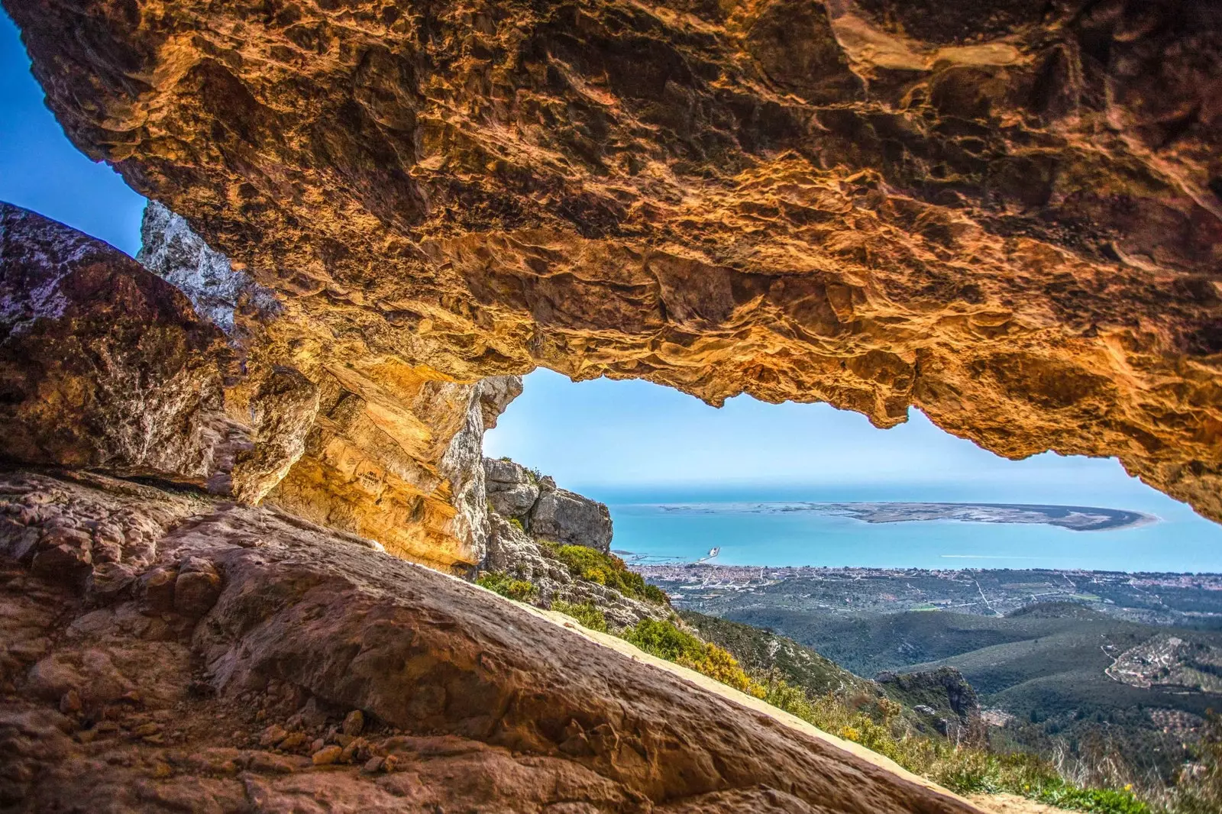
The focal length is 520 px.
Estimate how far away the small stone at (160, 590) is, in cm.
372.3
